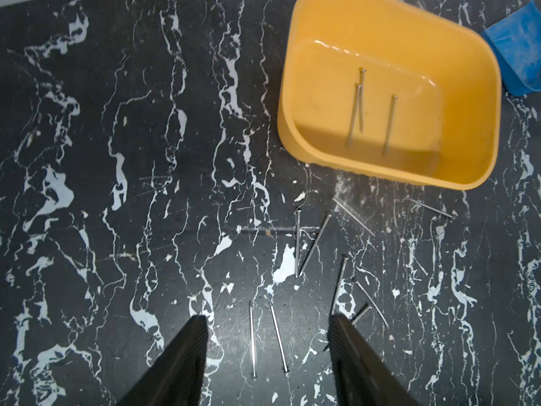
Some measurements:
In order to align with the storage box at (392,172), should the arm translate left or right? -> right
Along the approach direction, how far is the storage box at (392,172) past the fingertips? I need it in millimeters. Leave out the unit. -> 137
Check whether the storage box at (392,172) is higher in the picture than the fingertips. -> yes
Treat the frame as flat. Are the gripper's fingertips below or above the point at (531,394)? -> above
